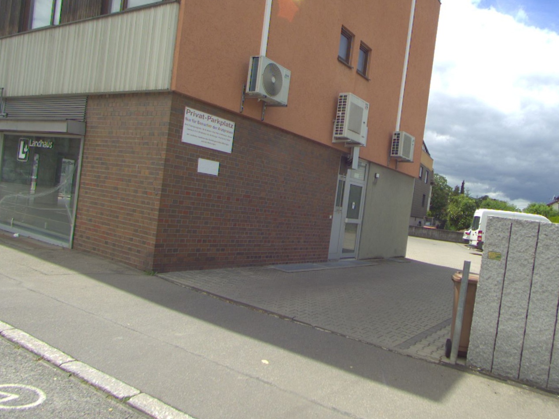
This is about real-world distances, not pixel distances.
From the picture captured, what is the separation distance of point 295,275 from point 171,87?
168 inches

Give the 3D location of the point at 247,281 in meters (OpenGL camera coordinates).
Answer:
(-0.56, -1.27, -7.98)

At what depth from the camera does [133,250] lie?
7952 millimetres

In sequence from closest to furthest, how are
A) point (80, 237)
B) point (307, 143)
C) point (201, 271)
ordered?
point (201, 271) → point (80, 237) → point (307, 143)

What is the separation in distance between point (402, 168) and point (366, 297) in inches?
316

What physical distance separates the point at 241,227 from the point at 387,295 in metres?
3.25

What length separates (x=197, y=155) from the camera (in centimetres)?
805

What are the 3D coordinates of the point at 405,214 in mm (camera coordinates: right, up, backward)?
(4660, -181, -15612)

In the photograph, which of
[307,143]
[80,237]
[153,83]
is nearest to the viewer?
[153,83]

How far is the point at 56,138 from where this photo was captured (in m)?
9.88

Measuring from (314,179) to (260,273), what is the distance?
10.2 ft

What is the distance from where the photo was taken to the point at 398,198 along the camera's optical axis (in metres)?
15.0

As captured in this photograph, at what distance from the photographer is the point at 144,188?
7.89m

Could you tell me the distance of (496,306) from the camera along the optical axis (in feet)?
14.0

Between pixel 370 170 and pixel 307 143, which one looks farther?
pixel 370 170

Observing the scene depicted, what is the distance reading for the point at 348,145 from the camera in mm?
11604

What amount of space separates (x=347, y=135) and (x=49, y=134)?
257 inches

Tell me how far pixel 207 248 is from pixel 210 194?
3.27ft

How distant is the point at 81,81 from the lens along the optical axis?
9173 mm

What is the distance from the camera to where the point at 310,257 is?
1118 cm

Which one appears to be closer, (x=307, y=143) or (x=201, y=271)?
(x=201, y=271)

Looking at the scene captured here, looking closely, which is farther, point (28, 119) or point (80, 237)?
point (28, 119)

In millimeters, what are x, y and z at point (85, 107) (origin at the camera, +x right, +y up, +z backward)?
(-3795, 1949, -9198)
